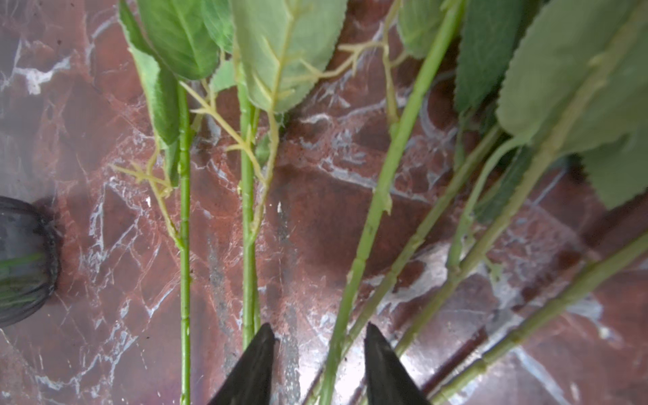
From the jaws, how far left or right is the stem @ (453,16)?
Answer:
right 41 mm
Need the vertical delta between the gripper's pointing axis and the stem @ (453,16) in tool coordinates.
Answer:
up 105 mm
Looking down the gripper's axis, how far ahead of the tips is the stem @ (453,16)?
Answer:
24 mm
